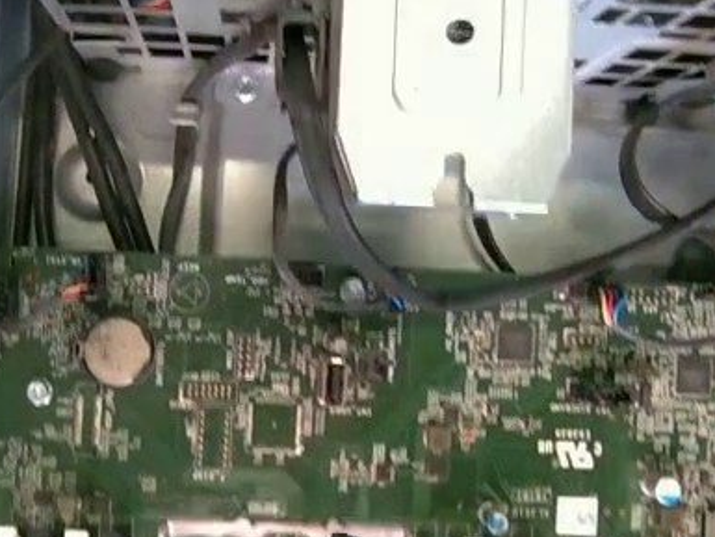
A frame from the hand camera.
At what distance from the camera does pixel (704, 536) appear?
A: 14.0 centimetres
B: 24.6 centimetres
B: 24.6 centimetres
Tell me the distance between pixel (665, 90) and pixel (615, 348).
A: 5.5 centimetres
B: 8.6 centimetres
B: 8.6 centimetres
closer one? pixel (377, 192) / pixel (361, 458)
A: pixel (361, 458)
B: pixel (377, 192)
B: pixel (377, 192)
Tell me the distance from the viewpoint to pixel (467, 58).
A: 15.3 centimetres
B: 27.9 centimetres
A: 15.3 centimetres
From the camera's point of view, is pixel (615, 348) more than 60 centimetres away?
A: No
B: Yes
A: No
depth from camera for pixel (392, 387)
A: 12.4 centimetres
B: 23.2 centimetres
B: 23.2 centimetres
Given 50 centimetres, is pixel (665, 90) nearer the camera than that?
A: Yes
B: No
A: Yes
